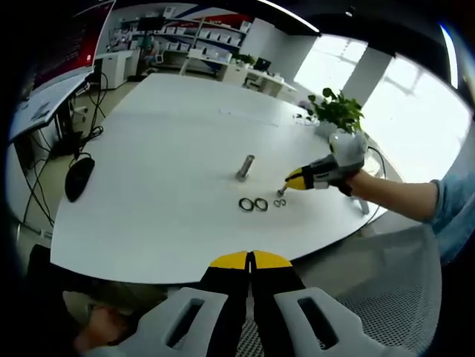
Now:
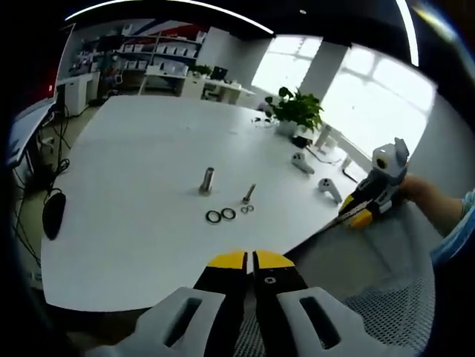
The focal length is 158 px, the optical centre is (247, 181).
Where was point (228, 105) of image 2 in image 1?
[269, 97]
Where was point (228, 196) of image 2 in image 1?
[263, 187]
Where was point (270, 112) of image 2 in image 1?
[312, 111]
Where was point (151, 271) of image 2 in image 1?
[173, 248]
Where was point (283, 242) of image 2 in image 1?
[309, 243]
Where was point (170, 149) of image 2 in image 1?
[210, 131]
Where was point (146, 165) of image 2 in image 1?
[184, 143]
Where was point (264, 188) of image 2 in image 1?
hidden
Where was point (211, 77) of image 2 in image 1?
[254, 68]
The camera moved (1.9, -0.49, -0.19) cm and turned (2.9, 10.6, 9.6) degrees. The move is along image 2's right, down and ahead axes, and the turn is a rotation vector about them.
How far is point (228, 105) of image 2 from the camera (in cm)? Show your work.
Same point in image 1: (269, 97)
Lens distortion: too large to triangulate
Depth: about 118.7 cm
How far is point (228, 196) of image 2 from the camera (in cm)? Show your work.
Same point in image 1: (263, 187)
Lens distortion: small
With the camera's turn undone = (263, 187) rotated by (-2.9, -10.6, -9.6) degrees = (235, 195)
Parallax in x = 235 - 228 = 7 px, too small to triangulate
Depth: about 39.5 cm
